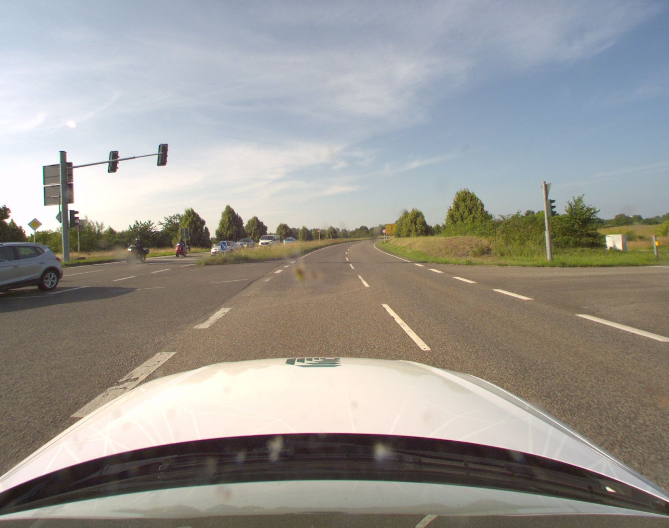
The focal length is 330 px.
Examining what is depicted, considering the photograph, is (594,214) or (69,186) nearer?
(69,186)

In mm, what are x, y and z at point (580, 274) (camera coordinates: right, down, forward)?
(9039, 308, 13167)

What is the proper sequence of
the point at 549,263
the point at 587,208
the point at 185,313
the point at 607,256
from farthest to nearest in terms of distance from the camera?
1. the point at 587,208
2. the point at 607,256
3. the point at 549,263
4. the point at 185,313

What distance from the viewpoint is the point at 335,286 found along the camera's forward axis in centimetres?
1074

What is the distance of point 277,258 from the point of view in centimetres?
2318

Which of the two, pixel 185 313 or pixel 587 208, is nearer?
pixel 185 313

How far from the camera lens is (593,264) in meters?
16.3

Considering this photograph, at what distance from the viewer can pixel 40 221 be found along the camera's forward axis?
2040 cm

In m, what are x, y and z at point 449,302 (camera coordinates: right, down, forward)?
(2.63, 0.85, 8.04)

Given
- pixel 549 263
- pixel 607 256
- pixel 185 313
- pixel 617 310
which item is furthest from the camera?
pixel 607 256

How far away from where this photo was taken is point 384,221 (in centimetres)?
7406

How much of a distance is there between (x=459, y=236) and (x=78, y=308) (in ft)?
82.1

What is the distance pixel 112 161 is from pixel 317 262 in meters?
14.4

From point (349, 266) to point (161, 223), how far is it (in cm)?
6295

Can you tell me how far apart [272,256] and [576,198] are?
66.9 ft

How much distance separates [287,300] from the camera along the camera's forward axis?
27.2 ft

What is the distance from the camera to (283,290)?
977cm

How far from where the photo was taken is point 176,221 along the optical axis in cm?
7064

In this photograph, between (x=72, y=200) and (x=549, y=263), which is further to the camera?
(x=72, y=200)

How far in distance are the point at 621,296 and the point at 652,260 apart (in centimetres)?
1196

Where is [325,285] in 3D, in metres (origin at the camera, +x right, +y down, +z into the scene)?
(-0.32, 0.65, 10.70)

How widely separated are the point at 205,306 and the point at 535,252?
19.6 m

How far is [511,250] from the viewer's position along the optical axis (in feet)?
70.2
